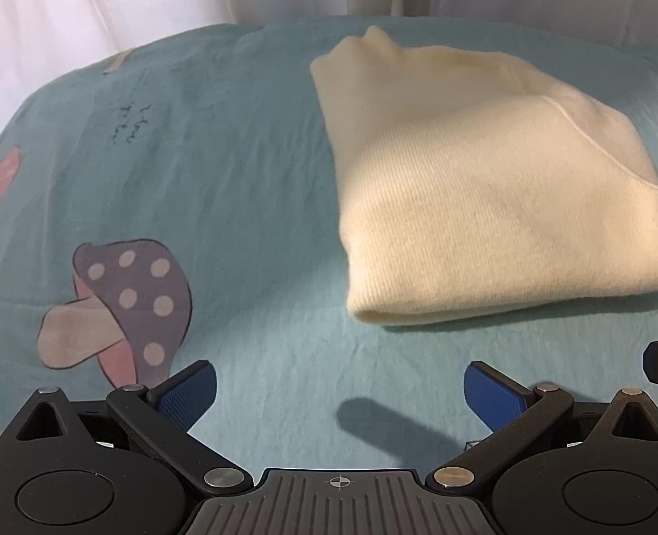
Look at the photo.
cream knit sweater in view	true
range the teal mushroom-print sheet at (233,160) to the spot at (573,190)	9.7 inches
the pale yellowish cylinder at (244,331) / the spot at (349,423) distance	can't see any pale yellowish cylinder
